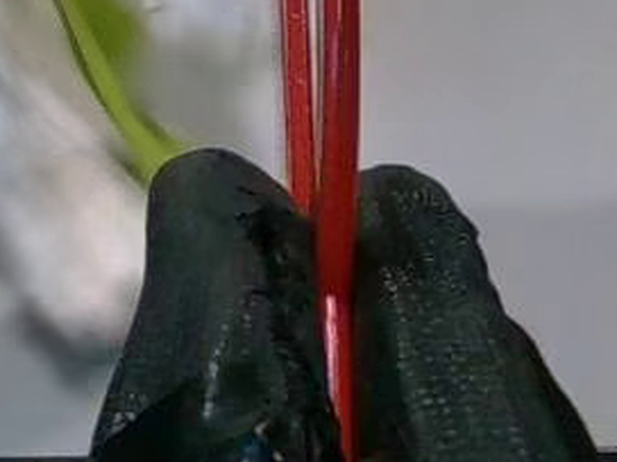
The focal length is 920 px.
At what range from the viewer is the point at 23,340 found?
12.02 inches

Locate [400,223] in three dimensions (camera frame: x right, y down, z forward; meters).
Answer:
(0.008, -0.001, 0.081)

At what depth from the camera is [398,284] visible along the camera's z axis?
0.074 meters

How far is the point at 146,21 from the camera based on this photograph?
252mm

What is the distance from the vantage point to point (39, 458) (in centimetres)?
26.2

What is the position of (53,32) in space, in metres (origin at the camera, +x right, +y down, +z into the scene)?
(-0.071, -0.055, 0.245)

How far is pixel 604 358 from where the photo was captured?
0.280 m

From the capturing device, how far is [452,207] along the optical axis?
0.278 ft

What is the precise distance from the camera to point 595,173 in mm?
368

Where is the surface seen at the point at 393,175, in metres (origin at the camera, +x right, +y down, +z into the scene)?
(0.008, -0.005, 0.087)

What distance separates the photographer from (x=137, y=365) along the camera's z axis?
6.6 centimetres

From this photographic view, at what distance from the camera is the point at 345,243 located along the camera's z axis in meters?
0.081
